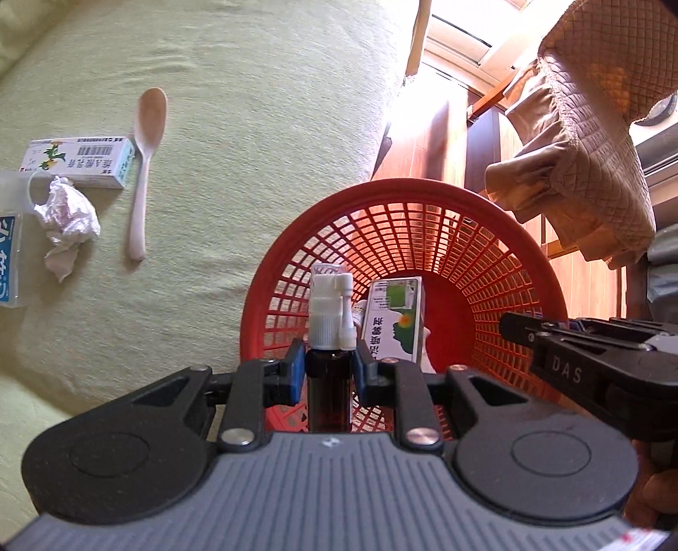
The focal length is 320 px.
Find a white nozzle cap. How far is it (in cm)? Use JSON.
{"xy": [329, 310], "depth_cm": 13.1}
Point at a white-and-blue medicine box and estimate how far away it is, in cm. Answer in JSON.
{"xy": [81, 163], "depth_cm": 18.8}
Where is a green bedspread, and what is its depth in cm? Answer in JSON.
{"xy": [237, 127], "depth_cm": 26.1}
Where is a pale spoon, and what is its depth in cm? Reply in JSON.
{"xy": [146, 170], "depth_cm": 23.0}
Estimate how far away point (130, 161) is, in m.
0.226
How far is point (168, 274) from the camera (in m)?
0.230
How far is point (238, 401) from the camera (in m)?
0.076
